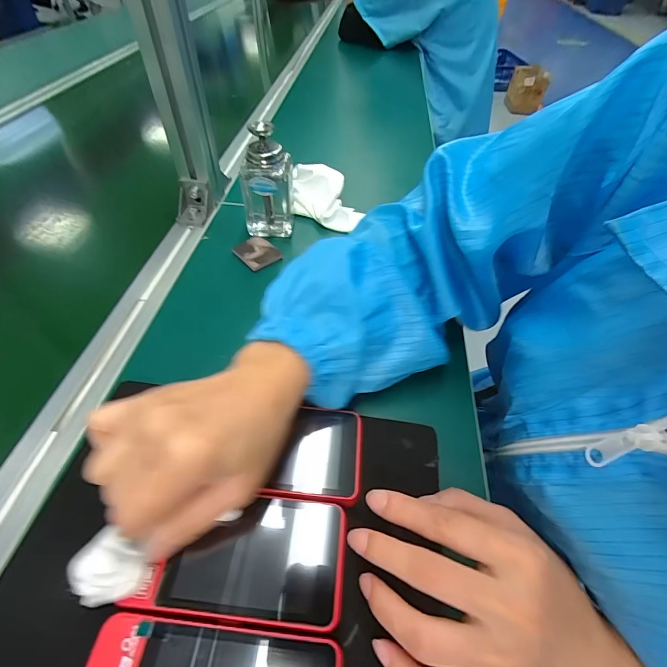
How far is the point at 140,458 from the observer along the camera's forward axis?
0.17m

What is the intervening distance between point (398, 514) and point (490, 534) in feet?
0.16

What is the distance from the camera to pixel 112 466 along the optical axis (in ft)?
0.62

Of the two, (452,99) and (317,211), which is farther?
(452,99)

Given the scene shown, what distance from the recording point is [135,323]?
35.3 centimetres

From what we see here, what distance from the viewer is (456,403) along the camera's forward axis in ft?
0.97

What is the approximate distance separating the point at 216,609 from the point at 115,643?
4.7cm

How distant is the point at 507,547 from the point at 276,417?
135 mm

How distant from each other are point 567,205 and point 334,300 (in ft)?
0.52

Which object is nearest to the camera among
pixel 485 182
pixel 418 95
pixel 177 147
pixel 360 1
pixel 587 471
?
pixel 587 471

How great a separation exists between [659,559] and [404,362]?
0.17 m

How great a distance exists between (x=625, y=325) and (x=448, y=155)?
0.558ft

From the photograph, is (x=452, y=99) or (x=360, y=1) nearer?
(x=360, y=1)

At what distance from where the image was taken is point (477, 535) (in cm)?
18.7

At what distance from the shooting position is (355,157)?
854 millimetres

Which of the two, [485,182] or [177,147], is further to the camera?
[177,147]

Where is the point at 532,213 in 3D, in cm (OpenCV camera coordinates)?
(11.8, -7.1, 21.7)

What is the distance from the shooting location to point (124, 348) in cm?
33.9

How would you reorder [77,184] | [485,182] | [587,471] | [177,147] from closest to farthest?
[587,471] → [485,182] → [177,147] → [77,184]

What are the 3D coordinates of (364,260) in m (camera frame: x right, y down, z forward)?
(0.022, -0.053, 0.266)

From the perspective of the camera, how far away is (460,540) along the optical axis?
187 millimetres

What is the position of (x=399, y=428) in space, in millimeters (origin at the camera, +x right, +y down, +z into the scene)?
(50, 71, 276)

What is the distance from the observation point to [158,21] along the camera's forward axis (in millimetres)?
339
